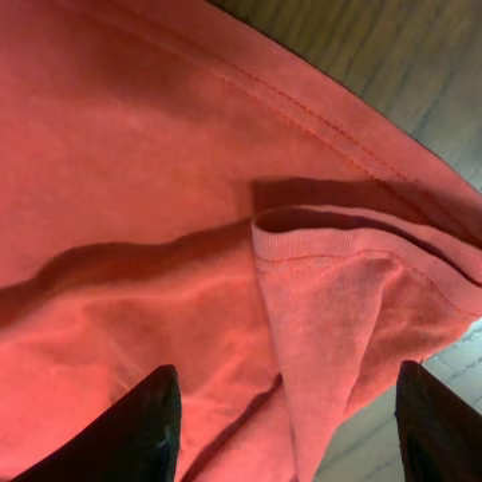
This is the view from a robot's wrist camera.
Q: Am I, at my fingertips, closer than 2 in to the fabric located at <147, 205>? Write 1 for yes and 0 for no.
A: 0
